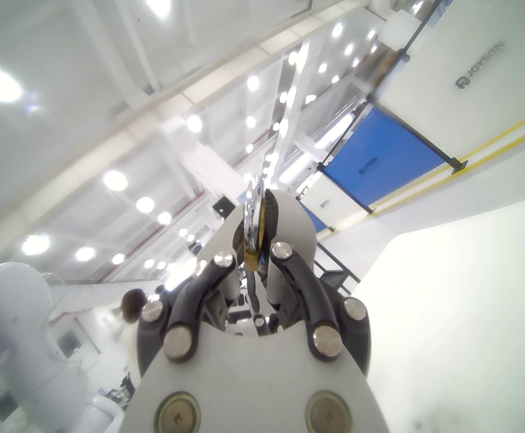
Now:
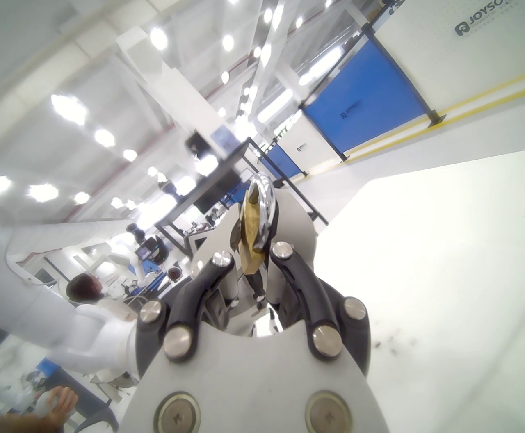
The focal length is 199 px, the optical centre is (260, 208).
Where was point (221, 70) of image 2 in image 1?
[246, 143]
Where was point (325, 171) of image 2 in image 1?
[352, 226]
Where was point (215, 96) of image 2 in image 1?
[241, 164]
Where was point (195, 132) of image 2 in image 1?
[223, 196]
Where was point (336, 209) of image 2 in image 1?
[366, 266]
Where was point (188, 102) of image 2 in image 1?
[217, 171]
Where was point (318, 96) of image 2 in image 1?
[336, 156]
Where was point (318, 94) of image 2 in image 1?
[335, 154]
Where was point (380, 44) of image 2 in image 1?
[385, 108]
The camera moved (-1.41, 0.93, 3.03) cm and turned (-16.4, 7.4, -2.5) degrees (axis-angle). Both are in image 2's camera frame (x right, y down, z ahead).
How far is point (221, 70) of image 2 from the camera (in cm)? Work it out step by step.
Same point in image 1: (246, 143)
Lens distortion: small
With the camera's turn undone = (246, 143) rotated by (16.4, -7.4, 2.5) degrees = (220, 68)
Disparity in y = 68 - 70 = -2 px, too small to triangulate
Depth ≈ 501.6 cm
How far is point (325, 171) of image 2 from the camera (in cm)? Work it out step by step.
Same point in image 1: (352, 226)
Lens distortion: small
With the camera's turn undone = (352, 226) rotated by (16.4, -7.4, 2.5) degrees = (324, 172)
Disparity in x = 324 - 325 = -1 px, too small to triangulate
Depth ≈ 392.8 cm
